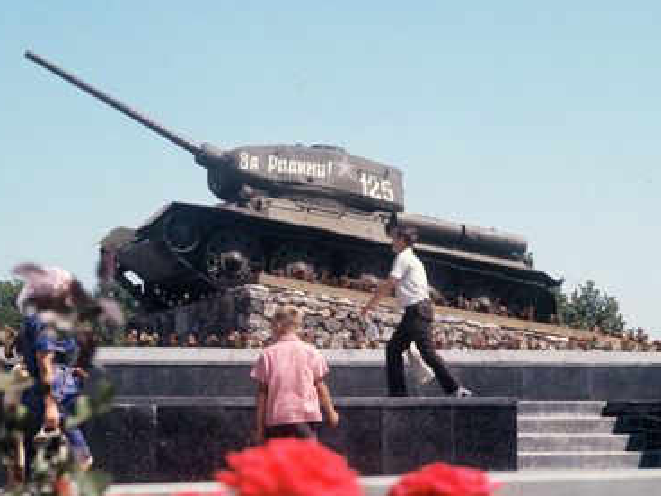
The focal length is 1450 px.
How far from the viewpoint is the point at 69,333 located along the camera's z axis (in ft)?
8.48

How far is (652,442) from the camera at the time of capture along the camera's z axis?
46.5 ft

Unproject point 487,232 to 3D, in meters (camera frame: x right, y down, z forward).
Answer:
(2.90, -0.28, 26.67)

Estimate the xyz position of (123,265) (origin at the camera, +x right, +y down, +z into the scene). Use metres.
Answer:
(-3.69, 0.30, 25.85)

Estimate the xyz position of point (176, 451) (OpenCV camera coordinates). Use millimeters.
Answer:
(-1091, 1448, 10335)

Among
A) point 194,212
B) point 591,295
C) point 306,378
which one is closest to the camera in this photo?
point 306,378

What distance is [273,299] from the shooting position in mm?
21660

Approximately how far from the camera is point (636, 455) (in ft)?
46.6

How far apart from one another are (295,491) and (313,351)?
6137 mm

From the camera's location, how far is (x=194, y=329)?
23790 mm

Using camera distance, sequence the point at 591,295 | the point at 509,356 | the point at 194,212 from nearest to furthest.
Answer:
1. the point at 509,356
2. the point at 194,212
3. the point at 591,295

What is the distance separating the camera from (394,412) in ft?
36.8

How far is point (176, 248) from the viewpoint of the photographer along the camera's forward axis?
2367cm

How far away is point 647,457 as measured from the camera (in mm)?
14091

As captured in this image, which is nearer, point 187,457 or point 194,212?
point 187,457

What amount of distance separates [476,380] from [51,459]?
14.4 meters

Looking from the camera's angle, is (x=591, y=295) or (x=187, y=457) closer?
(x=187, y=457)

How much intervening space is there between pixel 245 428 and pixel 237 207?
541 inches

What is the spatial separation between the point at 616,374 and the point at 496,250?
902 cm

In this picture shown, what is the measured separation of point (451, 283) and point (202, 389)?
10980 mm

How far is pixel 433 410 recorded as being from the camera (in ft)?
37.2

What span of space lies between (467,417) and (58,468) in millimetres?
9281
